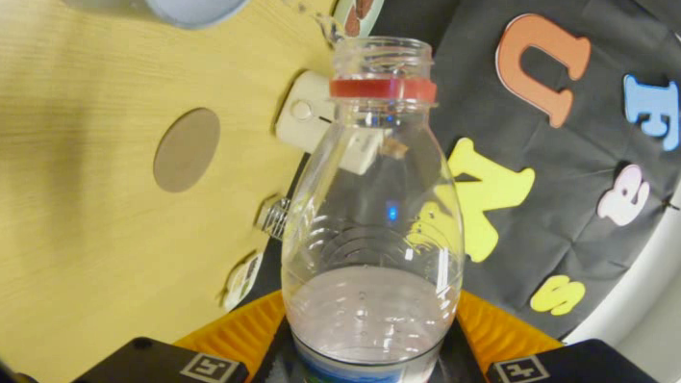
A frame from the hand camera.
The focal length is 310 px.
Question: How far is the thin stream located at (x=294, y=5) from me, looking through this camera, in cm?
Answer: Around 33.1cm.

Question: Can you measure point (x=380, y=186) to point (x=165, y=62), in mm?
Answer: About 216mm, straight-line.

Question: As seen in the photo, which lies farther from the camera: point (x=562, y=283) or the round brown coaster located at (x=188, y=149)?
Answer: Point (x=562, y=283).

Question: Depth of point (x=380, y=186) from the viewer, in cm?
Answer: It's 8.6cm away.

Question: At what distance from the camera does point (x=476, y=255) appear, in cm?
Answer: 86.2cm or so.

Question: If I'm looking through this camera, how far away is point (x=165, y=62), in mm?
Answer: About 198mm from the camera.

